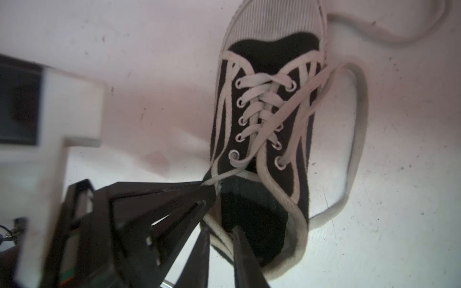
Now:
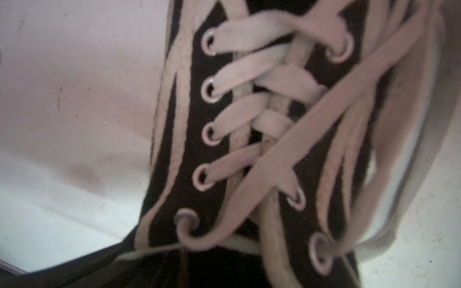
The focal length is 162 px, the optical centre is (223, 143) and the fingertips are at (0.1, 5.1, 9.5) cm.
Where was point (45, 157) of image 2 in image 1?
[128, 148]
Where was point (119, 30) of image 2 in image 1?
[184, 77]
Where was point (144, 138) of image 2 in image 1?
[191, 137]
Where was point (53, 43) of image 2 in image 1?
[145, 84]
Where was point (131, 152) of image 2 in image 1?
[182, 146]
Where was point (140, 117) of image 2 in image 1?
[190, 125]
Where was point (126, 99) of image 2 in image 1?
[183, 114]
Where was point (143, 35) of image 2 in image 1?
[197, 80]
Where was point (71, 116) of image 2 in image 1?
[148, 124]
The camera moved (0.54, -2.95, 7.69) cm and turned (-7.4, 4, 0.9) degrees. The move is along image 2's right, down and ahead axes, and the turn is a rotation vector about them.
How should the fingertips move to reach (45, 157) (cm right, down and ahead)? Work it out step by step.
In image 1: (128, 148)
Lens distortion: small
Without the rotation = (128, 148) rotated by (7.4, -4, -0.9) degrees = (112, 128)
Shift in x = 112 - 45 = 67 px
Pixels from centre = 112 - 223 = -111 px
Depth = (focal length × move right - pixels from centre × move ahead) / shift = (162 × 0.54 - (-111) × 7.69) / 67 = (87.48 - (-853.59)) / 67 = 941.07 / 67 = 14.0 cm
Right of the camera ≈ -15.5 cm
Down from the camera ≈ 1.1 cm
From the fingertips = (right, down, depth) - fingertips = (-15.5, 1.1, 14.0) - (0.1, 5.1, 9.5) = (-15.6, -4.0, 4.5) cm
If I closed now, would that point be between the fingertips? no
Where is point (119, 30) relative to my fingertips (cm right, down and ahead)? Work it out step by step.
In image 1: (184, 77)
Lens distortion: small
Without the rotation = (184, 77) rotated by (7.4, -4, -0.9) degrees = (167, 50)
Shift in x = 167 - 119 = 48 px
Pixels from centre = 167 - 223 = -56 px
Depth = (focal length × move right - pixels from centre × move ahead) / shift = (162 × 0.54 - (-56) × 7.69) / 48 = (87.48 - (-430.64)) / 48 = 518.12 / 48 = 10.8 cm
Right of the camera ≈ -7.0 cm
Down from the camera ≈ -7.1 cm
From the fingertips = (right, down, depth) - fingertips = (-7.0, -7.1, 10.8) - (0.1, 5.1, 9.5) = (-7.1, -12.2, 1.3) cm
If I closed now, would that point be between the fingertips? no
